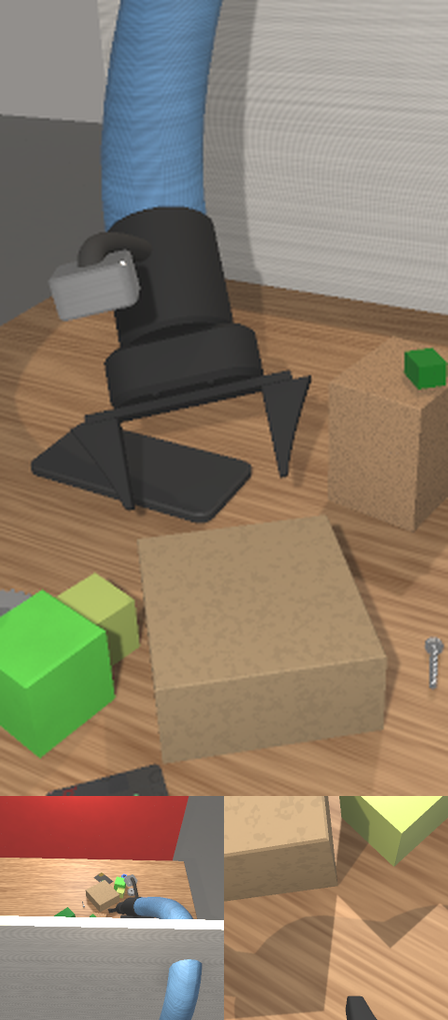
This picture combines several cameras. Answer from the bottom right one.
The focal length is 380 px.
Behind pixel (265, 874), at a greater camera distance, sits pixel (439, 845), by 2.6 cm.
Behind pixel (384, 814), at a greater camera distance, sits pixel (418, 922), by 2.3 cm.
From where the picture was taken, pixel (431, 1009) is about 15.6 cm away.
